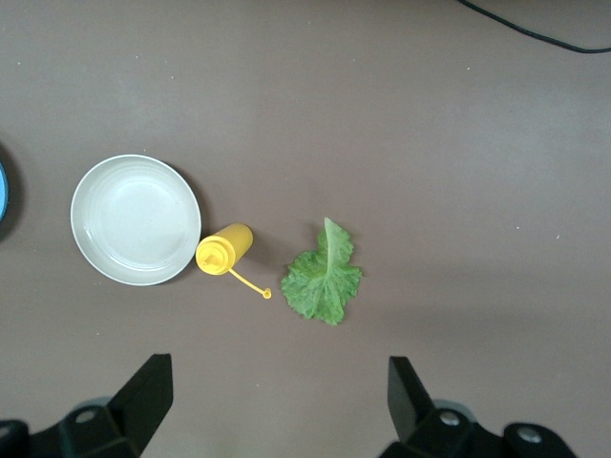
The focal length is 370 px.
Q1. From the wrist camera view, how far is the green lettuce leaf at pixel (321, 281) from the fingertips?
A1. I estimate 40 centimetres.

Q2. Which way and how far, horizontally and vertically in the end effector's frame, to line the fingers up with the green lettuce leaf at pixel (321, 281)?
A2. Shift 3 centimetres to the right and 6 centimetres down.

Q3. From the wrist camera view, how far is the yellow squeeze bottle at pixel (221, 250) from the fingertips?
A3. I estimate 28 centimetres.

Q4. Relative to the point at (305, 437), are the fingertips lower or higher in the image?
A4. The fingertips are higher in the image.

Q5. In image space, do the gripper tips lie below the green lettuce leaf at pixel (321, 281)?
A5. Yes.

